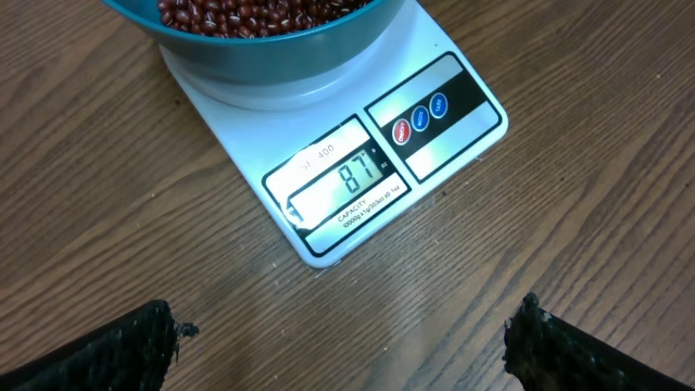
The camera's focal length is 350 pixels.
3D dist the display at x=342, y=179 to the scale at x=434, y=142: 6cm
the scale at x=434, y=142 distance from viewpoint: 21cm
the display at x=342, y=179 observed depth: 20cm
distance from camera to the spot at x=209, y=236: 21cm
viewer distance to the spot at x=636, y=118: 23cm
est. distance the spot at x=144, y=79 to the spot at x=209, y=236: 12cm
